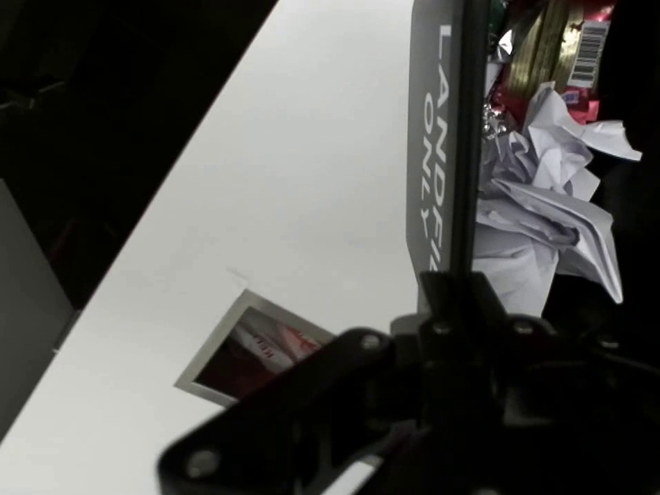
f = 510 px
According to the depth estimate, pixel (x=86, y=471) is 681 mm from the camera.
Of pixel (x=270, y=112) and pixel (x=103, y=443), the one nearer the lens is pixel (x=270, y=112).
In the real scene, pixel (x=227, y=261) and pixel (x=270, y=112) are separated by 175 mm, point to point.
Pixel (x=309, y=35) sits 497 mm from the camera.
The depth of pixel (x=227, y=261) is 589 mm.
